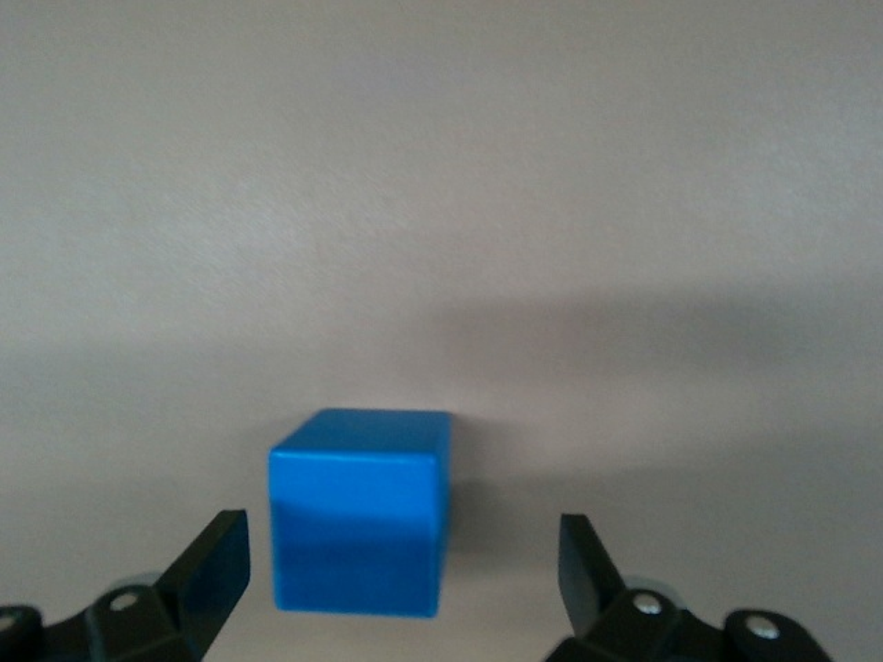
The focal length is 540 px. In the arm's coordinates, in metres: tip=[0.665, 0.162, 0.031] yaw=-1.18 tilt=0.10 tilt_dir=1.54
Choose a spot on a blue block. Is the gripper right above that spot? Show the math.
Blue block: pixel (360, 476)
Going straight down, the gripper lands at: (409, 527)
Gap right in the picture ≈ -0.012 m
Gap up in the picture ≈ 0.020 m
Picture right, in the arm's axes = (cos(yaw), sin(yaw)) = (cos(-1.18), sin(-1.18)) = (0.381, -0.925)
Picture up, in the arm's axes = (-sin(yaw), cos(yaw)) = (0.925, 0.381)
Move = gap right × picture right + gap up × picture up = -0.012 × (0.381, -0.925) + 0.020 × (0.925, 0.381) = (0.014, 0.019) m
Goal = tip + move = (0.665, 0.162) + (0.014, 0.019) = (0.679, 0.181) m
Length of the move = √(0.014² + 0.019²) = 0.024 m
Lined up (within 0.02 m)? 0.024 ≥ 0.02, so no
